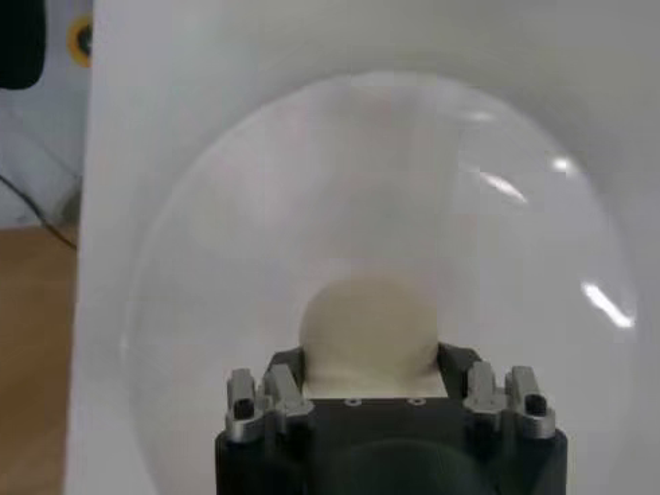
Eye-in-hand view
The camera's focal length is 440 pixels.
Input: How far off is the spot at (x=547, y=148) from the spot at (x=66, y=237)? (in cm)
Output: 96.1
Input: Any idea how far the spot at (x=293, y=254) is from the spot at (x=284, y=26)? (in cm)
Output: 13.9
Input: Estimate how far the spot at (x=81, y=361) lies from the spot at (x=260, y=53) in the physical scene. (in cm)
Output: 20.8
